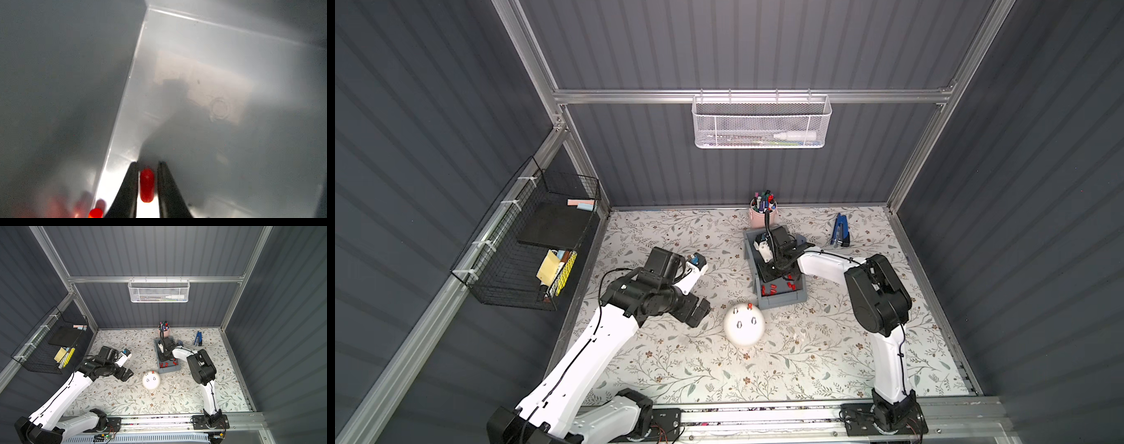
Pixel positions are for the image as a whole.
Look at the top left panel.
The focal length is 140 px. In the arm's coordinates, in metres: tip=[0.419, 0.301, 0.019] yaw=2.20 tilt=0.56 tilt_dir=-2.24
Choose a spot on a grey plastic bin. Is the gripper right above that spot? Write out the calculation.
Grey plastic bin: pixel (283, 68)
Going straight down, the gripper lands at: (150, 170)
Offset right in the picture ≈ 0.079 m
Offset up in the picture ≈ 0.061 m
Picture right, in the arm's axes = (cos(yaw), sin(yaw)) = (cos(2.20), sin(2.20)) = (-0.589, 0.808)
Picture up, in the arm's axes = (-sin(yaw), cos(yaw)) = (-0.808, -0.589)
Move = offset right · picture right + offset up · picture up = 0.079 · (-0.589, 0.808) + 0.061 · (-0.808, -0.589) = (-0.096, 0.028) m
Target = tip + move = (0.419, 0.301) + (-0.096, 0.028) = (0.323, 0.329) m
Length of the move = √((-0.096)² + 0.028²) = 0.100 m
Lined up (within 0.02 m)? 0.100 ≥ 0.02, so no
